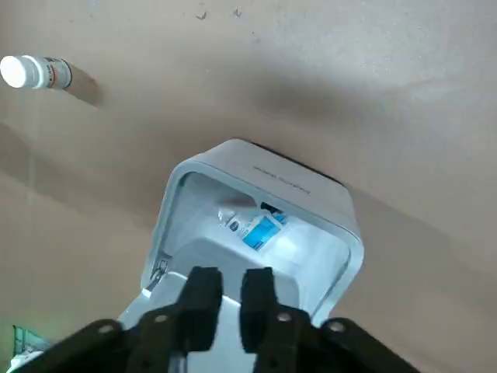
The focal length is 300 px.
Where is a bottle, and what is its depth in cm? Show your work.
Location: (23, 71)
Opposite edges: (35, 57), (35, 88)
Apparent size = 88 - 57 = 31 px
Actual size ~ 3.1 cm
Depth = focal length * actual size / apparent size = 300 * 3.1 / 31 = 30.0 cm
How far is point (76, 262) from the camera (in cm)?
45.1
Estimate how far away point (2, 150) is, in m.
0.413
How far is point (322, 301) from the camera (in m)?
0.233
